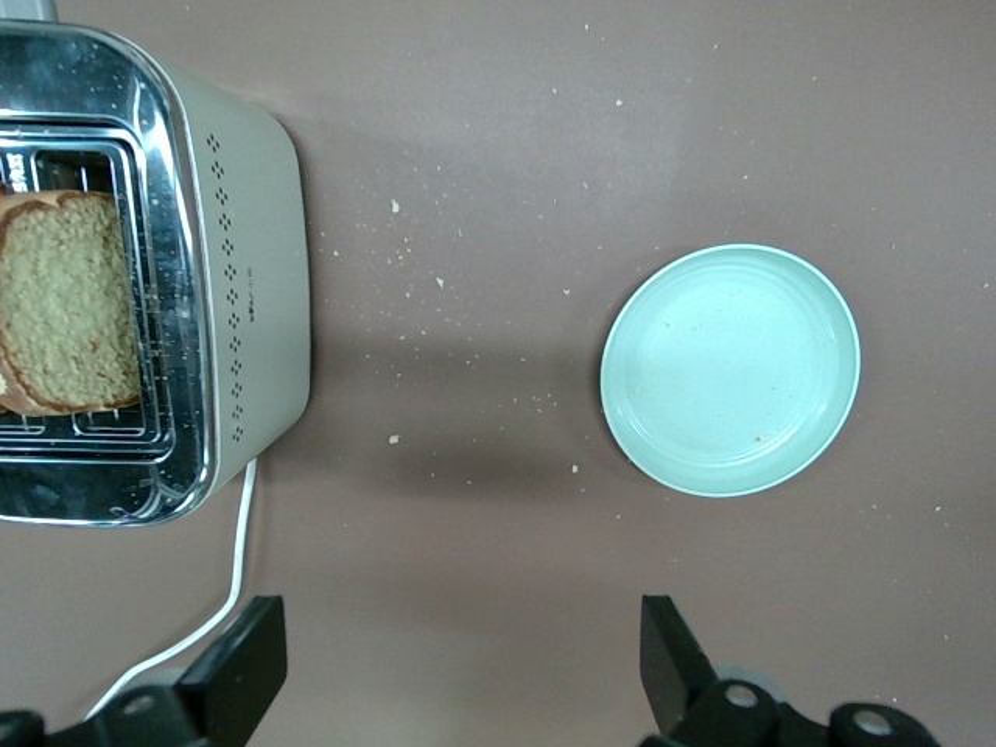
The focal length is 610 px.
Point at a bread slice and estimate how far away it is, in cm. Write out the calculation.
Position in the image: (66, 304)
Edge pixels: (70, 192), (70, 413)
Size in pixels = 413 - 192 = 221 px
Real size ≈ 10.4 cm
Distance from the camera = focal length × real size / size in pixels = 610 × 10.4 / 221 = 28.7 cm
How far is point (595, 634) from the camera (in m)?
0.545
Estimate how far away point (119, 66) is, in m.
0.268
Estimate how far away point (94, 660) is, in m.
0.554
